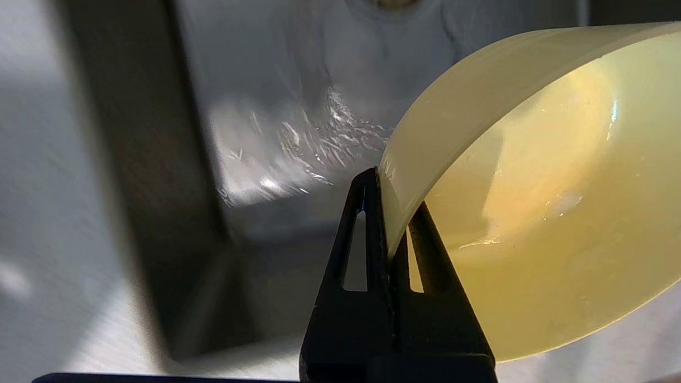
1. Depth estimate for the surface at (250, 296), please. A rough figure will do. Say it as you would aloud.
two hundred eighty-five millimetres
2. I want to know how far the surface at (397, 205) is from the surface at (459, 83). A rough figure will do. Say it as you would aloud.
thirty-nine millimetres
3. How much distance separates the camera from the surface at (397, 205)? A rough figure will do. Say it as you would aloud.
ninety-six millimetres
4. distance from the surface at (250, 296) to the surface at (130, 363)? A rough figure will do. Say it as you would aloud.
one hundred three millimetres
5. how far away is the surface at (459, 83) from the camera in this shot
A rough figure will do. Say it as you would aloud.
one hundred one millimetres
